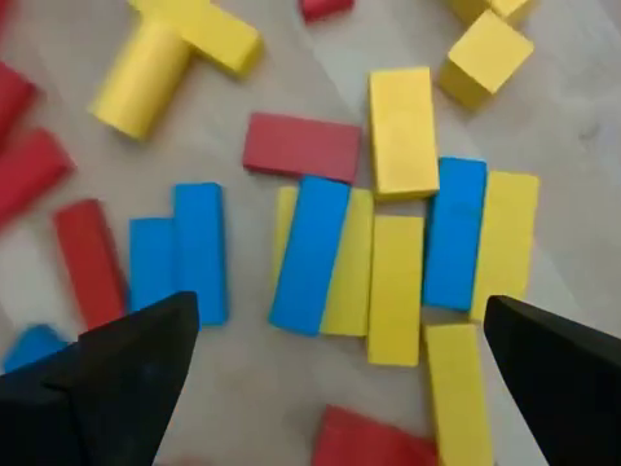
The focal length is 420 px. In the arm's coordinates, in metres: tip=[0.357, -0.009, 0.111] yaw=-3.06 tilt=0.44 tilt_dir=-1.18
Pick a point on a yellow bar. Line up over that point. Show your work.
Yellow bar: pixel (510, 201)
Going straight down, the gripper lands at: (357, 284)
Gap right in the picture: about 0.077 m
Gap up in the picture: about 0.042 m
Picture right, in the arm's axes = (cos(yaw), sin(yaw)) = (cos(-3.06), sin(-3.06)) = (-0.997, -0.082)
Picture up, in the arm's axes = (-sin(yaw), cos(yaw)) = (0.082, -0.997)
Move = gap right * picture right + gap up * picture up = 0.077 * (-0.997, -0.082) + 0.042 * (0.082, -0.997) = (-0.073, -0.048) m
Target = tip + move = (0.357, -0.009) + (-0.073, -0.048) = (0.284, -0.057) m
Length of the move = sqrt((-0.073)^2 + (-0.048)^2) = 0.087 m
Lined up already (within 0.02 m)? 0.087 >= 0.02, so no
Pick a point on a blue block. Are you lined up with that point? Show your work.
Blue block: pixel (298, 306)
Going straight down, the gripper lands at: (357, 284)
Gap right in the picture: about -0.029 m
Gap up in the picture: about -0.011 m
Picture right, in the arm's axes = (cos(yaw), sin(yaw)) = (cos(-3.06), sin(-3.06)) = (-0.997, -0.082)
Picture up, in the arm's axes = (-sin(yaw), cos(yaw)) = (0.082, -0.997)
Move = gap right * picture right + gap up * picture up = -0.029 * (-0.997, -0.082) + (-0.011) * (0.082, -0.997) = (0.028, 0.013) m
Target = tip + move = (0.357, -0.009) + (0.028, 0.013) = (0.385, 0.004) m
Length of the move = sqrt(0.028^2 + 0.013^2) = 0.031 m
Lined up (within 0.02 m)? 0.031 >= 0.02, so no
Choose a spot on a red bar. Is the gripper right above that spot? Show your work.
Red bar: pixel (34, 166)
Going straight down, the gripper lands at: (357, 284)
Gap right in the picture: about -0.185 m
Gap up in the picture: about 0.066 m
Picture right, in the arm's axes = (cos(yaw), sin(yaw)) = (cos(-3.06), sin(-3.06)) = (-0.997, -0.082)
Picture up, in the arm's axes = (-sin(yaw), cos(yaw)) = (0.082, -0.997)
Move = gap right * picture right + gap up * picture up = -0.185 * (-0.997, -0.082) + 0.066 * (0.082, -0.997) = (0.190, -0.051) m
Target = tip + move = (0.357, -0.009) + (0.190, -0.051) = (0.547, -0.060) m
Length of the move = sqrt(0.190^2 + (-0.051)^2) = 0.197 m
Lined up (within 0.02 m)? 0.197 >= 0.02, so no
